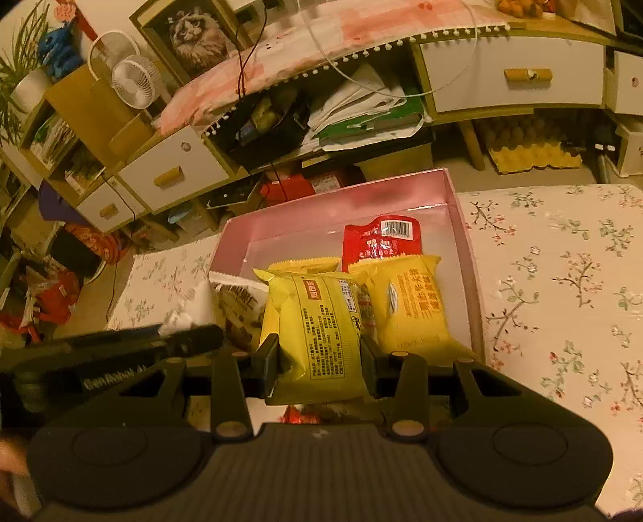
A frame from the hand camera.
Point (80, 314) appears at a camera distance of 1.21 metres.
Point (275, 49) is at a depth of 0.52 metres.
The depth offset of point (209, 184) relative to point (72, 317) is -0.46 metres.
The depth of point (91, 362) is 0.10 metres.
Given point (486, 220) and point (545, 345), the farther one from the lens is point (486, 220).
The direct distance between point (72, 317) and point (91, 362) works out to 1.76 metres.
